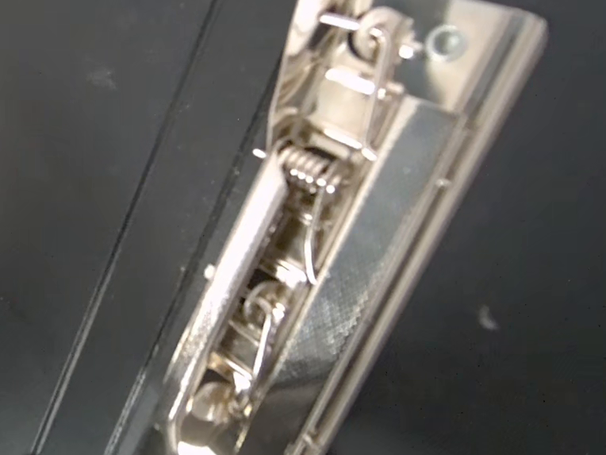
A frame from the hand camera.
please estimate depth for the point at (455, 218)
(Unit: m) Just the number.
0.103
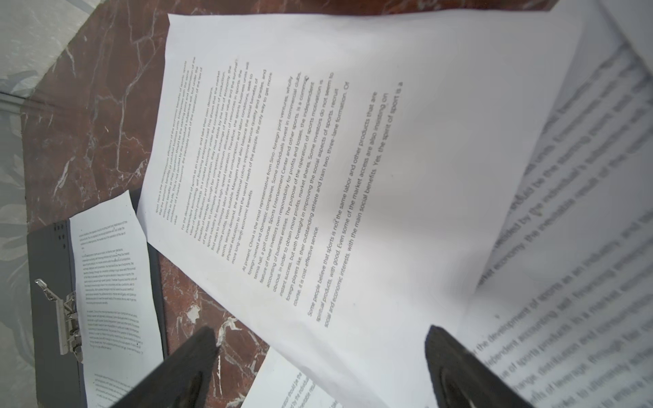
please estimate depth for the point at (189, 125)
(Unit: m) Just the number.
0.215
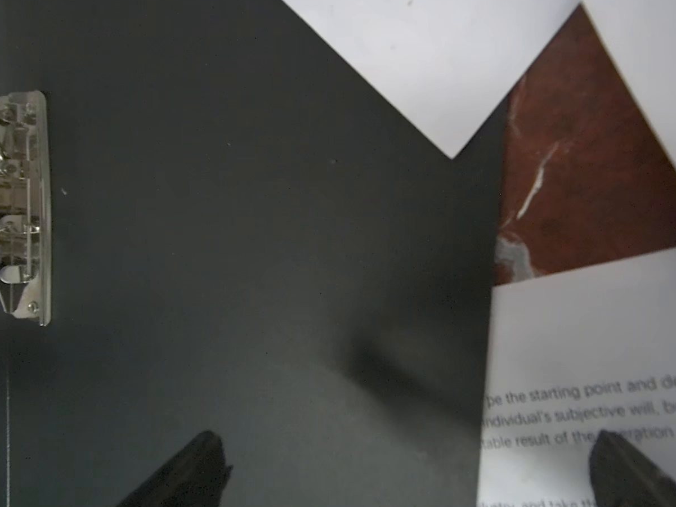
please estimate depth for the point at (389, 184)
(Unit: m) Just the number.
0.113
